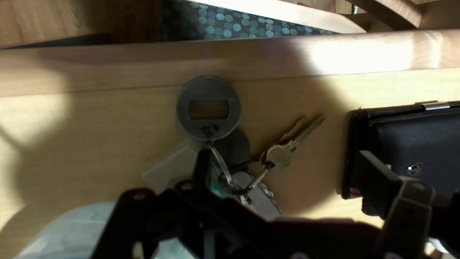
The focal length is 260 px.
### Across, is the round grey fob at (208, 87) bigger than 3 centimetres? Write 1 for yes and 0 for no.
1

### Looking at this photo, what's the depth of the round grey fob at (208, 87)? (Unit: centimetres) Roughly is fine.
18 centimetres

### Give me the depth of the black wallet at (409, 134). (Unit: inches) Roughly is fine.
8 inches

